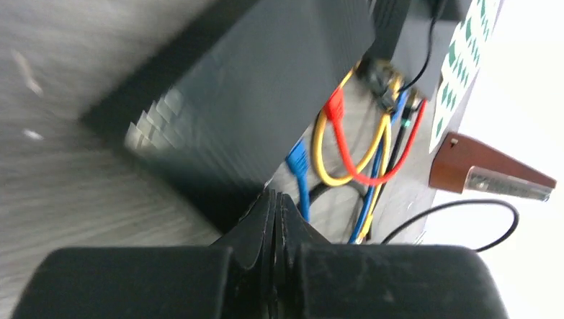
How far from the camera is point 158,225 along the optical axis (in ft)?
0.448

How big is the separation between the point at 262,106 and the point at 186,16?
0.044 metres

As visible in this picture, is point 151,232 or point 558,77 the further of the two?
point 558,77

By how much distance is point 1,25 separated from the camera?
0.078 m

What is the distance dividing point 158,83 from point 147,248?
0.314 feet

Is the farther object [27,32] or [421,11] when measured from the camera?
[421,11]

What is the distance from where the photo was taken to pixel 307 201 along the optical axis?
0.230 m

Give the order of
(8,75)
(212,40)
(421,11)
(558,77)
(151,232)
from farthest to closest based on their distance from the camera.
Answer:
1. (558,77)
2. (421,11)
3. (151,232)
4. (212,40)
5. (8,75)

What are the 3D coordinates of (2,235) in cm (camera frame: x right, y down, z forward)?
(-8.4, 2.3, 9.2)

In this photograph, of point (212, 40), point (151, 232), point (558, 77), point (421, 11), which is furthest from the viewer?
point (558, 77)

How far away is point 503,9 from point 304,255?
0.914 meters

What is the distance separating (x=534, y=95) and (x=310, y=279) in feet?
2.904

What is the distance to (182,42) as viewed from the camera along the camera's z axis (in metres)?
0.117

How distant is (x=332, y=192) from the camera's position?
278 millimetres

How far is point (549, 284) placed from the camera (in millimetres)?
724

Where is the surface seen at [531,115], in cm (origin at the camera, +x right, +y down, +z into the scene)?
(56.7, -10.0, 70.2)

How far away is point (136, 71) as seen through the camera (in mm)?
108

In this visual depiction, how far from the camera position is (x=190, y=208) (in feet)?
0.371

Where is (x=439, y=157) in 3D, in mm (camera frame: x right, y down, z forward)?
(317, -4, 627)

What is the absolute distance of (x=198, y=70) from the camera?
0.097 metres

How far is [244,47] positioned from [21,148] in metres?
0.075

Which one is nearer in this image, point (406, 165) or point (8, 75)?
point (8, 75)

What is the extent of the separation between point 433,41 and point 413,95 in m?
0.063
